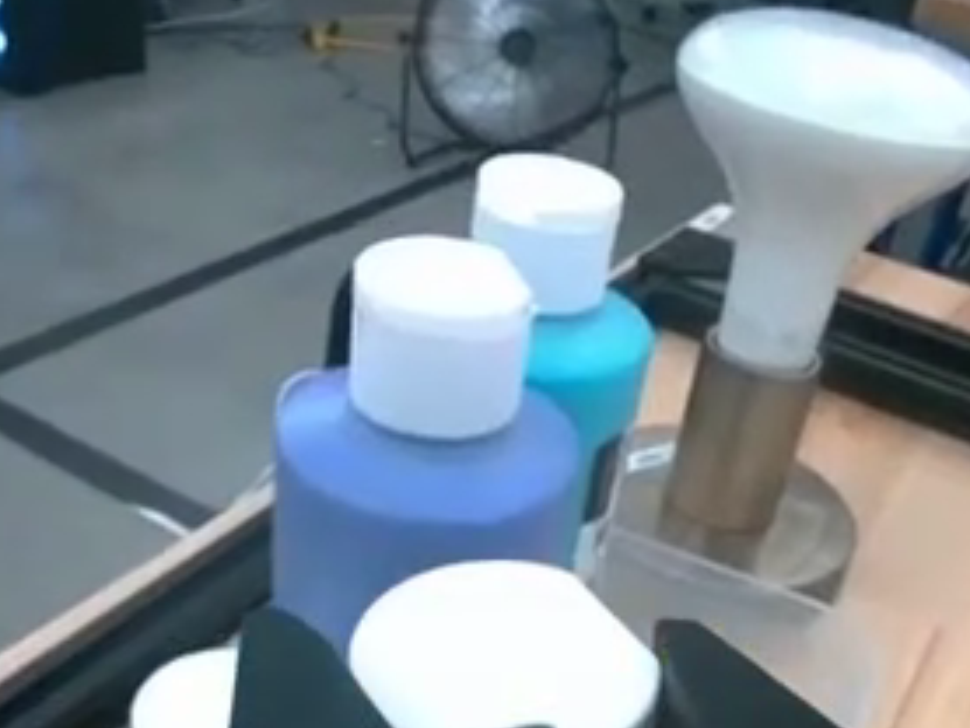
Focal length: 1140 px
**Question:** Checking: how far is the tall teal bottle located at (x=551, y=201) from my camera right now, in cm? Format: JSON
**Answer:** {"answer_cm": 20.3}

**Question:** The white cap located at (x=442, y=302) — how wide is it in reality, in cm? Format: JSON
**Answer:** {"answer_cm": 2.5}

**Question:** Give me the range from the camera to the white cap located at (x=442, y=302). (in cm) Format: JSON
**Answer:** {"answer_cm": 16.1}

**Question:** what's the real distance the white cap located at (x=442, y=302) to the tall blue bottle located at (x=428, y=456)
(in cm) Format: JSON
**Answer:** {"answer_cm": 2.3}

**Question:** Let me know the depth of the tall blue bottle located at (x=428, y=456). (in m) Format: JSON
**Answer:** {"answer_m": 0.169}

